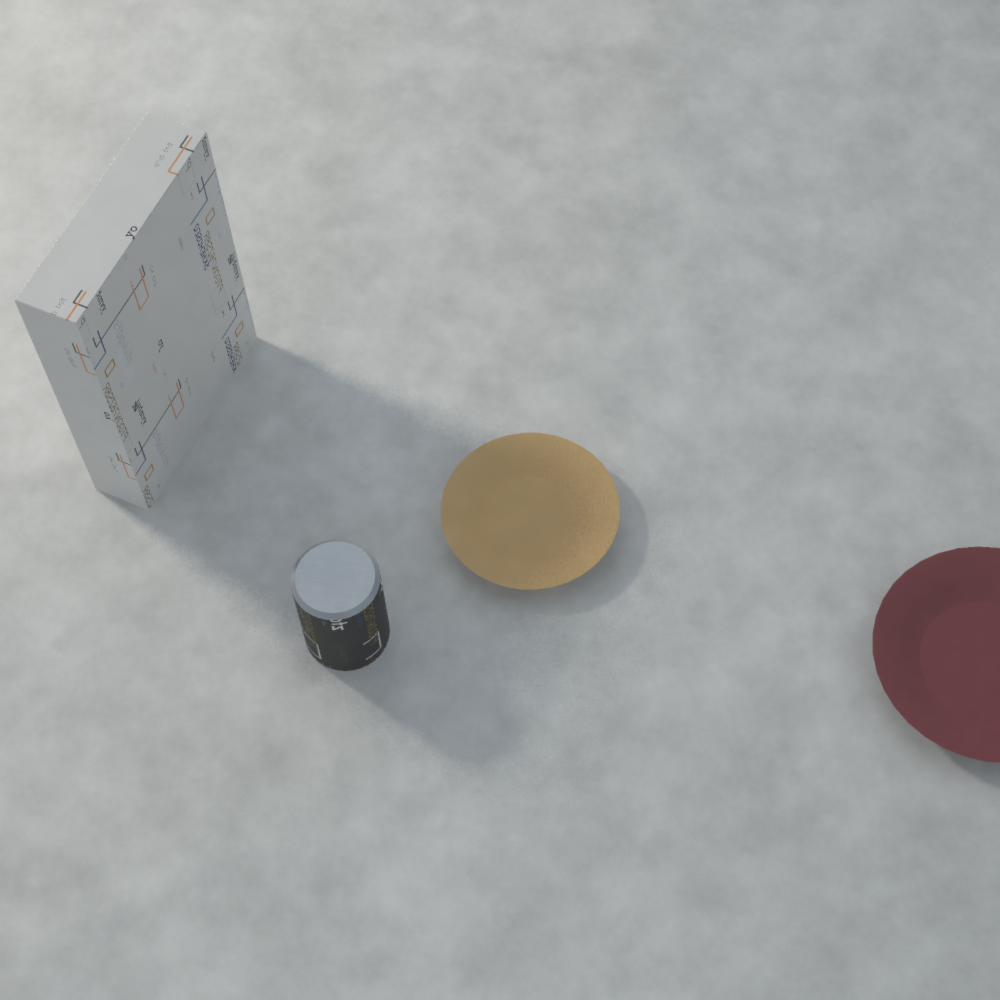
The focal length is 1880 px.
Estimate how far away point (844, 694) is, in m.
1.596
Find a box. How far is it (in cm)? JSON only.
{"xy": [142, 310], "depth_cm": 154.2}
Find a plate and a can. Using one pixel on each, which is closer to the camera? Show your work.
Plate: at (530, 511), depth ≈ 168.7 cm
Can: at (341, 604), depth ≈ 152.8 cm
Depths: 152.8 < 168.7
Answer: can
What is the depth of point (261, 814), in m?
1.557
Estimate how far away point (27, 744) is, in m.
1.593
